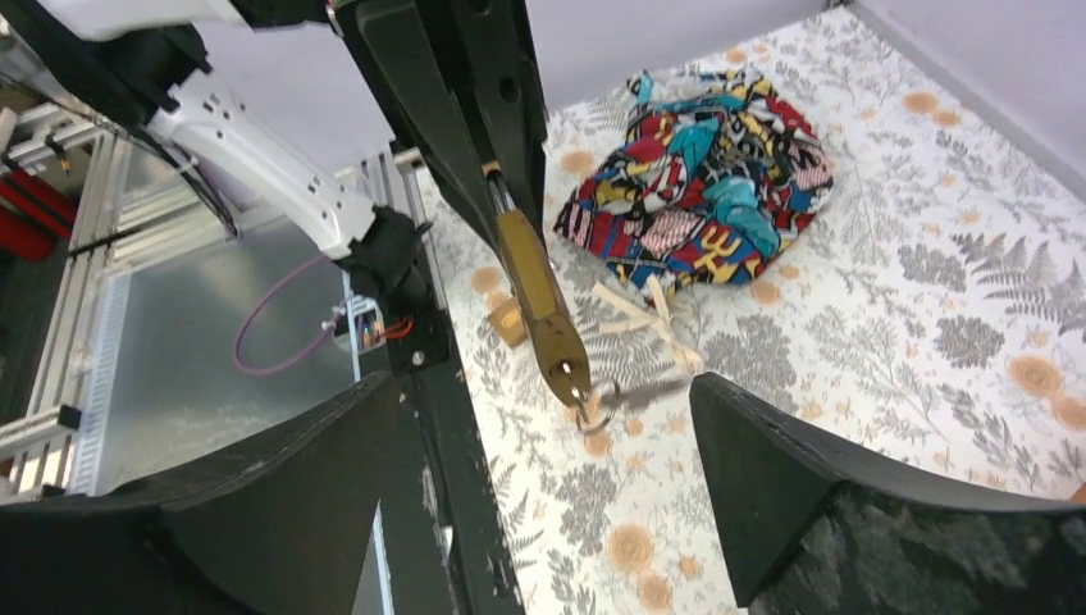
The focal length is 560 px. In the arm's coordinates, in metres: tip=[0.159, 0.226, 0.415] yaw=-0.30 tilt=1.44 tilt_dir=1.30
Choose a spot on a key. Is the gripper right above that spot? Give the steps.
Key: at (575, 381)
Where the gripper would land: (645, 575)
Gap right in the image: about 0.001 m
Gap up in the image: about 0.021 m
Image right, in the arm's axes = (cos(yaw), sin(yaw)) = (cos(-0.30), sin(-0.30)) = (0.955, -0.296)
Image up, in the arm's axes = (-sin(yaw), cos(yaw)) = (0.296, 0.955)
Move = gap right * image right + gap up * image up = 0.001 * (0.955, -0.296) + 0.021 * (0.296, 0.955) = (0.007, 0.020) m
Target = tip + move = (0.159, 0.226) + (0.007, 0.020) = (0.166, 0.246) m
Length of the move = sqrt(0.007^2 + 0.020^2) = 0.021 m
Lined up (within 0.02 m)? 0.021 >= 0.02, so no
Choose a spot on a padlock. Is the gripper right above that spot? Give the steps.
Padlock: at (538, 301)
Where the gripper would land: (645, 575)
Gap right in the image: about -0.005 m
Gap up in the image: about 0.034 m
Image right, in the arm's axes = (cos(yaw), sin(yaw)) = (cos(-0.30), sin(-0.30)) = (0.955, -0.296)
Image up, in the arm's axes = (-sin(yaw), cos(yaw)) = (0.296, 0.955)
Move = gap right * image right + gap up * image up = -0.005 * (0.955, -0.296) + 0.034 * (0.296, 0.955) = (0.005, 0.034) m
Target = tip + move = (0.159, 0.226) + (0.005, 0.034) = (0.164, 0.260) m
Length of the move = sqrt(0.005^2 + 0.034^2) = 0.034 m
Lined up (within 0.02 m)? 0.034 >= 0.02, so no
